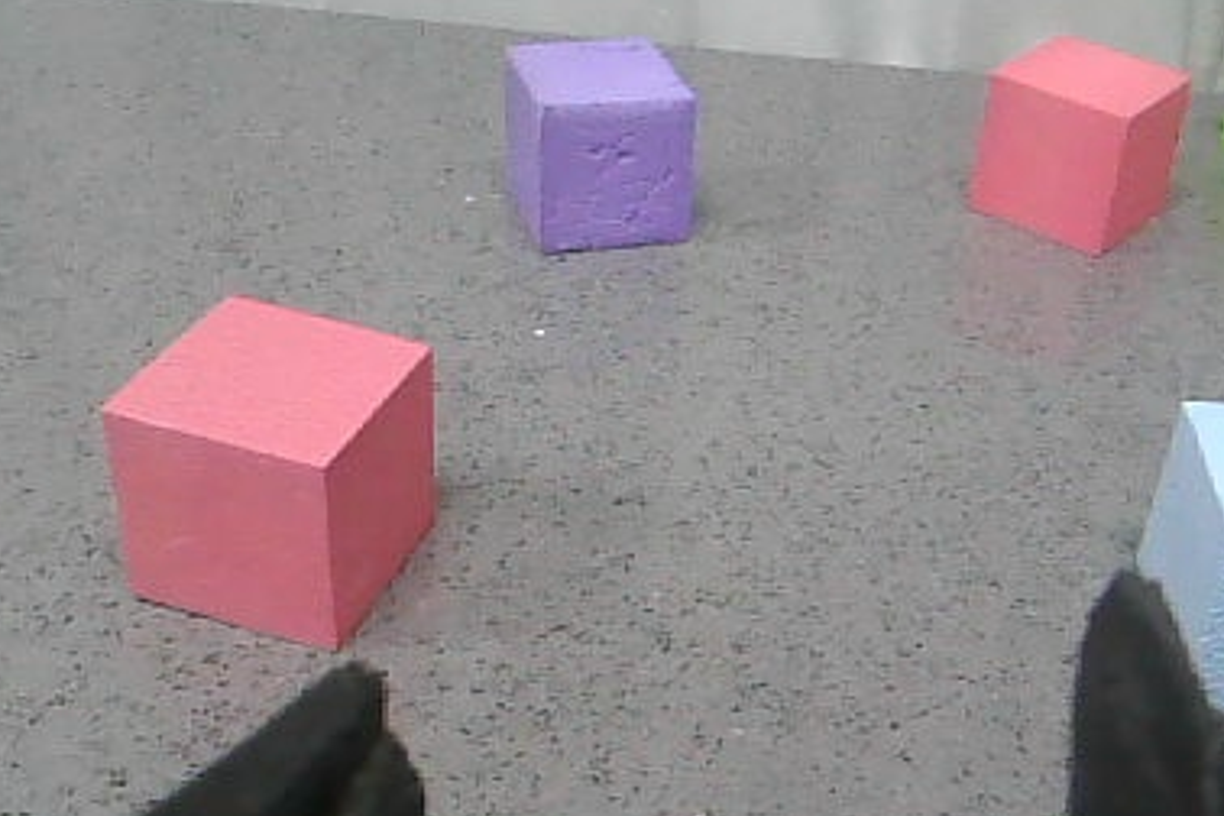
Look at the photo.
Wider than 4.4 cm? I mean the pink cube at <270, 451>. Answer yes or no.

yes

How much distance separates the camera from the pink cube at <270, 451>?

about 38.4 cm

